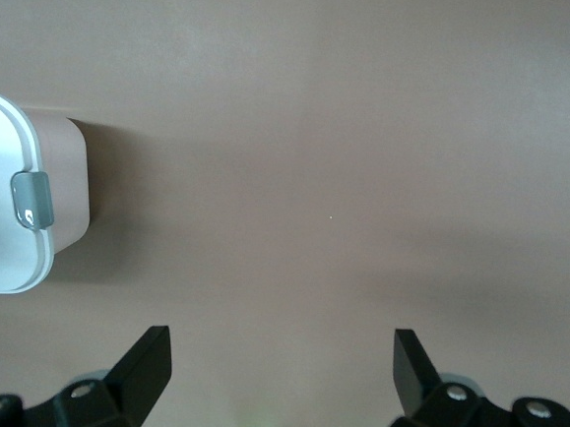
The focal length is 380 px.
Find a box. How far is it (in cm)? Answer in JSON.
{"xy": [43, 199], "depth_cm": 44.3}
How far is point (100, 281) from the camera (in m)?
0.61
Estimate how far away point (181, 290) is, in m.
0.60
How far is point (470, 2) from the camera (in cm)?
49.9
